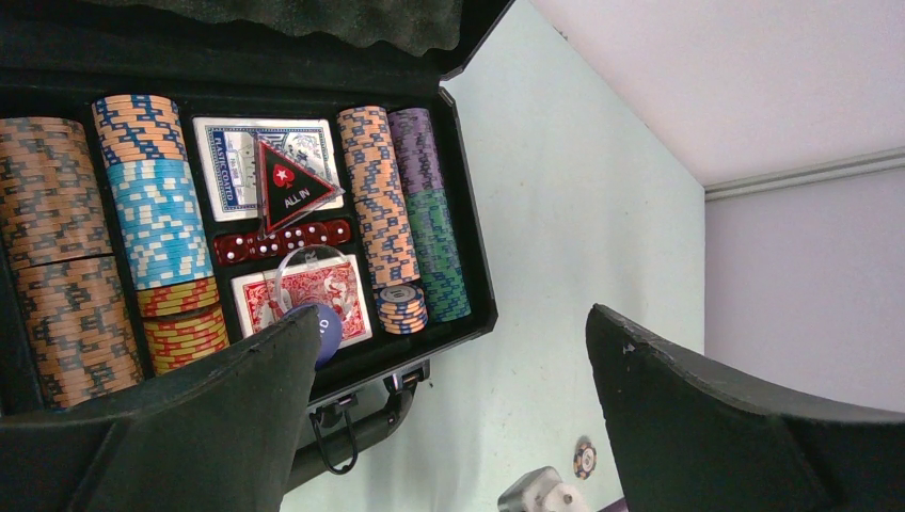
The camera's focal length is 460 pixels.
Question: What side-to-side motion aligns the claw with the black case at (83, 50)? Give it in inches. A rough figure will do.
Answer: My estimate is 7 in to the left.

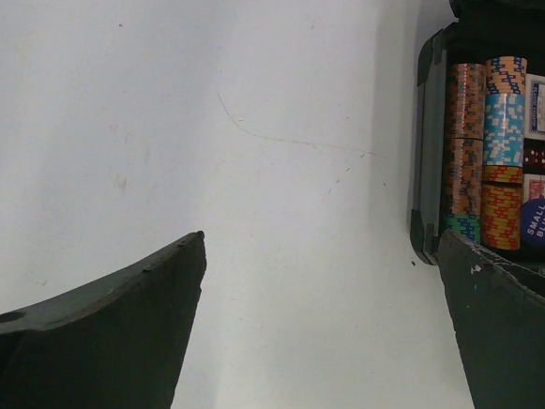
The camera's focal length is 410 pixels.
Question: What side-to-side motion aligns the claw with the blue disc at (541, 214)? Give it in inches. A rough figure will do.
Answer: My estimate is 8 in to the right.

